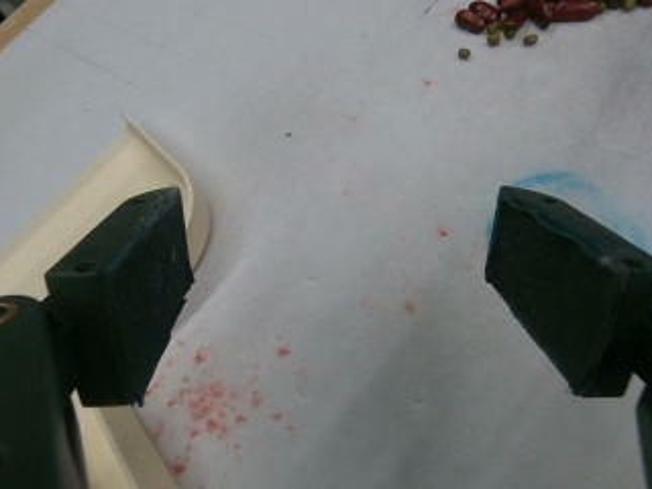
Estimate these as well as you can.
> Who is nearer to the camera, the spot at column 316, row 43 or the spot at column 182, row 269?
the spot at column 182, row 269
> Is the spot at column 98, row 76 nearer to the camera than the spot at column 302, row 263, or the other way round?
the spot at column 302, row 263
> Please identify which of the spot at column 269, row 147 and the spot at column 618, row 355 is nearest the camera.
the spot at column 618, row 355
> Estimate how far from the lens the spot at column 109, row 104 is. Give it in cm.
24.8 centimeters
